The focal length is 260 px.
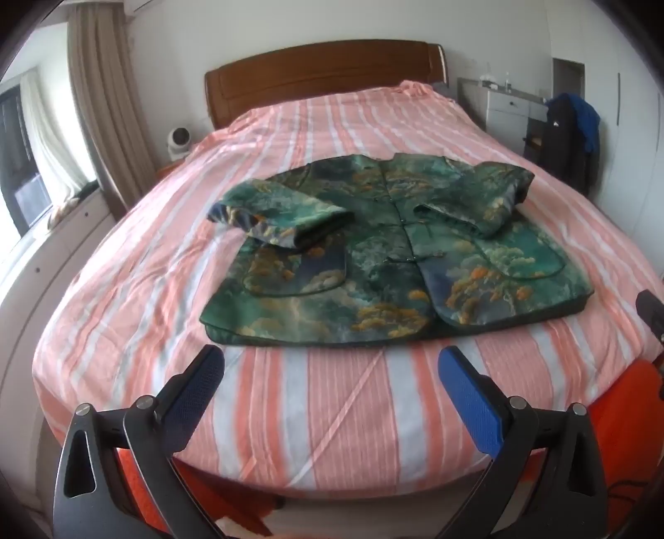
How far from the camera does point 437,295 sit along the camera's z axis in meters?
0.32

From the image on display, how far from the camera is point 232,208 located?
0.53 m

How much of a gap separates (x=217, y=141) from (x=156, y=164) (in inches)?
51.94

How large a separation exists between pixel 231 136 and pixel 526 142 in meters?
2.65

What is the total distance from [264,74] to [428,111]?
4.691 ft

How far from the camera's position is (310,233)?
44.7 cm

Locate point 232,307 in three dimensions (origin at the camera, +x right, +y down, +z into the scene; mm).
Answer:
(-135, 41, 339)

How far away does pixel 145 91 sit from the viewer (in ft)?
5.82

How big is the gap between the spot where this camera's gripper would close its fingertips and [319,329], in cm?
17.9

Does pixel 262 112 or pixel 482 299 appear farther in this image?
pixel 262 112

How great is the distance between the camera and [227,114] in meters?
1.95

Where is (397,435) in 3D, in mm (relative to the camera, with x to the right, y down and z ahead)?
(70, 163, 227)

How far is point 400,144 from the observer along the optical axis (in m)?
0.97

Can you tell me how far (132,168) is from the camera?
2.05 metres

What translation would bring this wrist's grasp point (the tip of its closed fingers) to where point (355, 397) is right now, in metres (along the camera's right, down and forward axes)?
(0.028, 0.096, 0.130)

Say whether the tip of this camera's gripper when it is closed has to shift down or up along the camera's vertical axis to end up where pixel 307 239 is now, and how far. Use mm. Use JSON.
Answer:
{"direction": "up", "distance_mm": 100}

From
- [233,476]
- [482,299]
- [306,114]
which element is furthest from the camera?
[306,114]

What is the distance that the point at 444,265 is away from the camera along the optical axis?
36.0 centimetres

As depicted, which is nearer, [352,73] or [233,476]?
[233,476]

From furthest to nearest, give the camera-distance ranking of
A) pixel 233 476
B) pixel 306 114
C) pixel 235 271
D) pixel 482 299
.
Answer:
pixel 306 114, pixel 235 271, pixel 482 299, pixel 233 476

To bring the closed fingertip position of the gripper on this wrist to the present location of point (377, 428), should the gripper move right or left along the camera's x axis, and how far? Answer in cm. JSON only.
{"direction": "right", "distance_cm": 4.9}

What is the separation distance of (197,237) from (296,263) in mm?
317

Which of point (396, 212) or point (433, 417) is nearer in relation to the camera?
point (433, 417)

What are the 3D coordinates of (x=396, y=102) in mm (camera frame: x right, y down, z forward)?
(513, -1363, 1647)

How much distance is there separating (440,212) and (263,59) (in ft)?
7.54

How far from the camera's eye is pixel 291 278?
0.37m

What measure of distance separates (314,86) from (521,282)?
7.374ft
